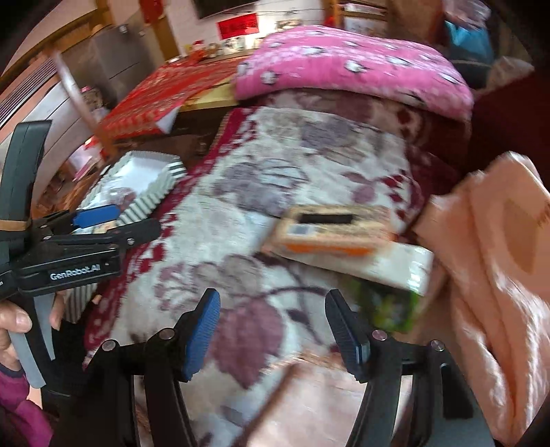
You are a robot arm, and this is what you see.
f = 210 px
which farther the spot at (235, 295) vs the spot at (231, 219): spot at (231, 219)
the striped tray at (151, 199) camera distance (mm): 286
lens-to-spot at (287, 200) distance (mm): 258
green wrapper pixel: (388, 308)
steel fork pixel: No steel fork visible
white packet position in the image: (395, 266)
